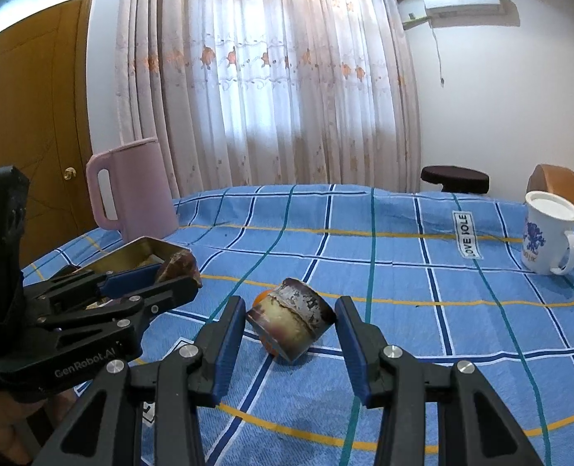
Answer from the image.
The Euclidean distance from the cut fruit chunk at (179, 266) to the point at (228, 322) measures 84 mm.
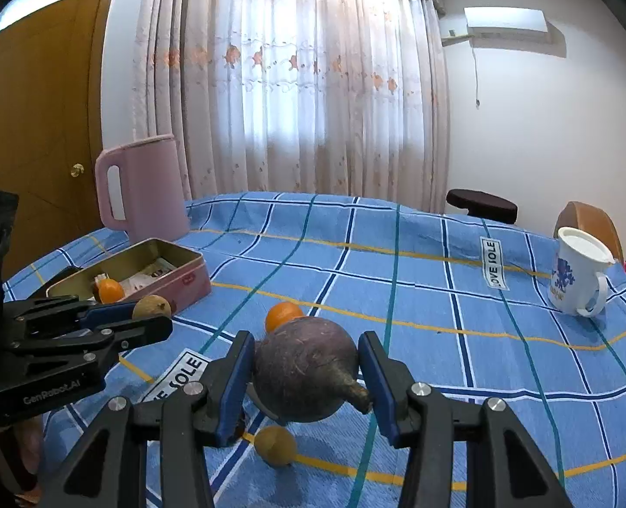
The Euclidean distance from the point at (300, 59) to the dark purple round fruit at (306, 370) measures 1477 mm.
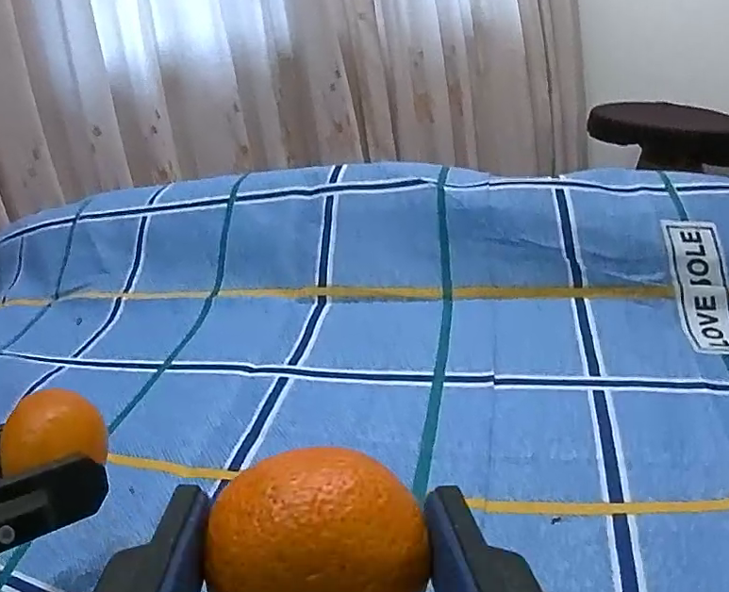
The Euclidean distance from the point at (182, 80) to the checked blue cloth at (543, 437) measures 1205 mm.
